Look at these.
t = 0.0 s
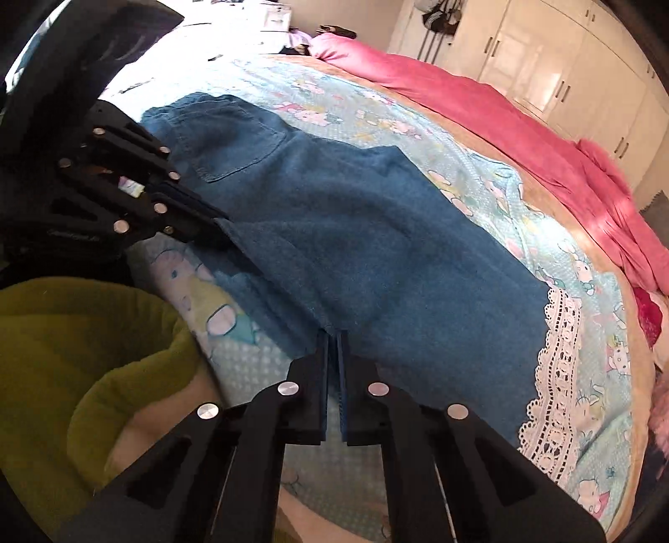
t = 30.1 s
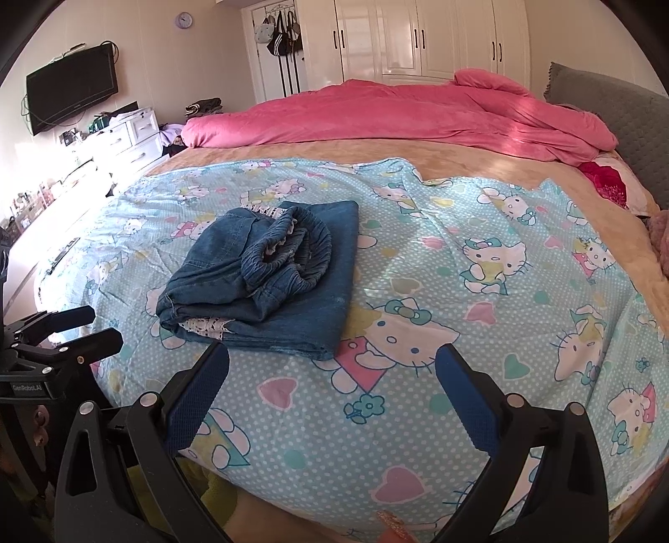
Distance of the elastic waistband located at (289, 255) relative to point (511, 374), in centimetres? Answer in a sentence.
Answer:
Measured point to point, point (511, 374) and the elastic waistband located at (289, 255) are 22.2 cm apart.
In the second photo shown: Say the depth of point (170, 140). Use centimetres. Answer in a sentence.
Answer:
The camera sees point (170, 140) at a depth of 144.4 cm.
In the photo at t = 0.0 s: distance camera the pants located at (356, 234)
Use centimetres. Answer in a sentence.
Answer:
The scene depth at the pants located at (356, 234) is 17.1 cm.
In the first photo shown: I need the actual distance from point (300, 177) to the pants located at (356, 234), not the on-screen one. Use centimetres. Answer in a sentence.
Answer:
The vector from point (300, 177) to the pants located at (356, 234) has a length of 7.2 cm.
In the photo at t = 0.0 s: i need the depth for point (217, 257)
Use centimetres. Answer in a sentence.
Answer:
From the look of it, point (217, 257) is 15.7 cm from the camera.
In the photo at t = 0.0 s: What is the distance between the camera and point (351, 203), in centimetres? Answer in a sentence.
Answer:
The scene depth at point (351, 203) is 18.3 cm.
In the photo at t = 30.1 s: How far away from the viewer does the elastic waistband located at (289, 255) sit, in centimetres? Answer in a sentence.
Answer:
The picture puts the elastic waistband located at (289, 255) at a depth of 23.1 cm.
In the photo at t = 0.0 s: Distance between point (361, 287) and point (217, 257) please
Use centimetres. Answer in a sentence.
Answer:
Point (361, 287) and point (217, 257) sit about 9.4 cm from each other.
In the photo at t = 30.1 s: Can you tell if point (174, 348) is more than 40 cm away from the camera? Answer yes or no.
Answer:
No.
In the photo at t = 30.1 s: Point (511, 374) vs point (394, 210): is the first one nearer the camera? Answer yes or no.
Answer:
Yes.
